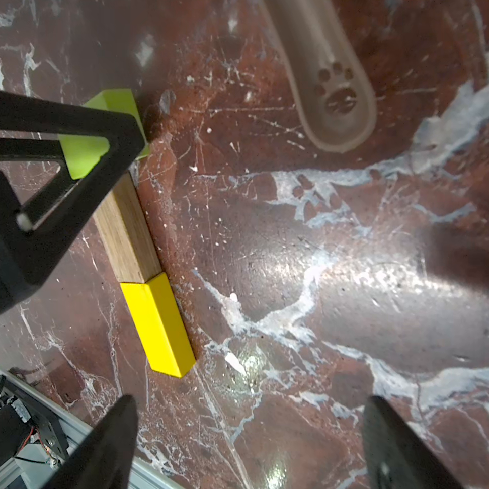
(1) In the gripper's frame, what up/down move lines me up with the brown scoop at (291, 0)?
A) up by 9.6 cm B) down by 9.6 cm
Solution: A) up by 9.6 cm
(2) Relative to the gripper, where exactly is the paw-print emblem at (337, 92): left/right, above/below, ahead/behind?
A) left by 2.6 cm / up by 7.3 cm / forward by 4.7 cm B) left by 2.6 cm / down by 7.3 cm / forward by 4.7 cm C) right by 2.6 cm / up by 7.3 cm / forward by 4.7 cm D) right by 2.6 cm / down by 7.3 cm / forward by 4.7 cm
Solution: C) right by 2.6 cm / up by 7.3 cm / forward by 4.7 cm
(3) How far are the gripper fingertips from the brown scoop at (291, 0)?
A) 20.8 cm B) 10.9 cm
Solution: B) 10.9 cm
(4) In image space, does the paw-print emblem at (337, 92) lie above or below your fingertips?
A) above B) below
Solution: A) above
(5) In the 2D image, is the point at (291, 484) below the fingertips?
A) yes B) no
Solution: A) yes
